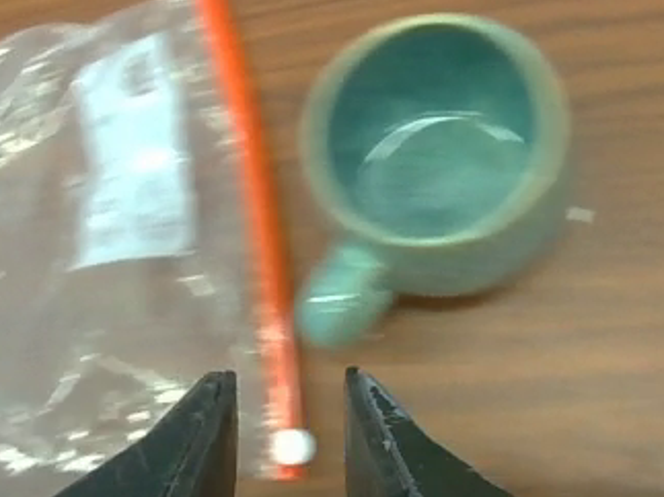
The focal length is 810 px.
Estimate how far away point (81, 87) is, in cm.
44.0
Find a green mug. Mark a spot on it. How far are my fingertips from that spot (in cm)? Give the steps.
Where the fingertips would meet: pixel (286, 389), depth ~ 14.9 cm
Green mug: pixel (434, 130), depth ~ 37.3 cm
Forward = object depth - fingertip depth = 37.3 - 14.9 = 22.4 cm
Right of the fingertips ~ 6.6 cm
Down from the fingertips ~ -9.2 cm
Straight-line distance = sqrt(forward**2 + right**2 + down**2) = sqrt(22.4**2 + 6.6**2 + (-9.2)**2) = 25.1 cm
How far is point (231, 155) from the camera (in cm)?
41.0
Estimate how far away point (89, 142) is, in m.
0.432
